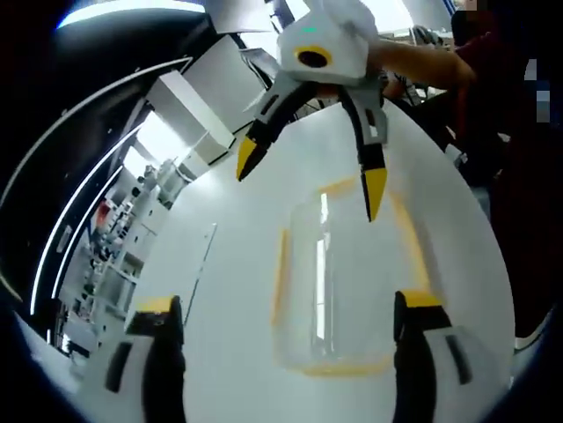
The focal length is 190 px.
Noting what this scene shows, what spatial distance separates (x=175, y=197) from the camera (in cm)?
234.3

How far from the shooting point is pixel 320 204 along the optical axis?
0.332 m

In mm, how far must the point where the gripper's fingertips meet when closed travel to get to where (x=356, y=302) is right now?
128

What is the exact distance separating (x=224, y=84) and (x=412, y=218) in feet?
16.475

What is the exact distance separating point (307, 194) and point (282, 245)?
0.382ft

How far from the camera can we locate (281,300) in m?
0.251

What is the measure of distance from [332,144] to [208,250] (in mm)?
418

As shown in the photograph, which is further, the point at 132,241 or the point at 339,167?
the point at 132,241

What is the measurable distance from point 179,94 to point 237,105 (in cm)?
159.2

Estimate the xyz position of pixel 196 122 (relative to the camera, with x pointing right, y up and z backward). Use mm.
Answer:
(-2002, 2007, -3520)

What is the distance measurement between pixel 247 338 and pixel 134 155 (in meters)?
6.179

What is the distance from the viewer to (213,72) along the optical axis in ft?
11.325

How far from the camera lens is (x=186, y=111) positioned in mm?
3309

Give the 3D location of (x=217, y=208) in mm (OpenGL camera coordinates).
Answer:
(-215, 8, -567)

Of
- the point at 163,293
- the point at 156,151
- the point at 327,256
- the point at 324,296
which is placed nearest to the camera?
the point at 324,296

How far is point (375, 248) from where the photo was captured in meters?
0.224

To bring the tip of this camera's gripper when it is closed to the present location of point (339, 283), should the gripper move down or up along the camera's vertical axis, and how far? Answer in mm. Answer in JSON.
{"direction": "down", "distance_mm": 44}

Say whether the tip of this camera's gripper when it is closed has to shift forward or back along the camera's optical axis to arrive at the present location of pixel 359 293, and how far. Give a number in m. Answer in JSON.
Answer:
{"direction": "forward", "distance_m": 0.075}

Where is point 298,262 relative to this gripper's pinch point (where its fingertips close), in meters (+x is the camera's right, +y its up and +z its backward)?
(0.024, -0.029, -0.156)

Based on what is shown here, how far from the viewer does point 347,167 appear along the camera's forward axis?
35.2cm

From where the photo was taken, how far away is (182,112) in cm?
331.0

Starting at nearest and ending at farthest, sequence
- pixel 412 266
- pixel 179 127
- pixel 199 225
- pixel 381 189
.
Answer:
pixel 381 189 < pixel 412 266 < pixel 199 225 < pixel 179 127

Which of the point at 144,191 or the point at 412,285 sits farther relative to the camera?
the point at 144,191

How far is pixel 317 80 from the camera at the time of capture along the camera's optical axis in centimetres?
14.4

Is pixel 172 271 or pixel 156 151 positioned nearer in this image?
pixel 172 271

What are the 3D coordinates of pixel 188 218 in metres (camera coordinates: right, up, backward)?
(-0.382, -0.032, -0.667)

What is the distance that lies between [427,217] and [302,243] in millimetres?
202
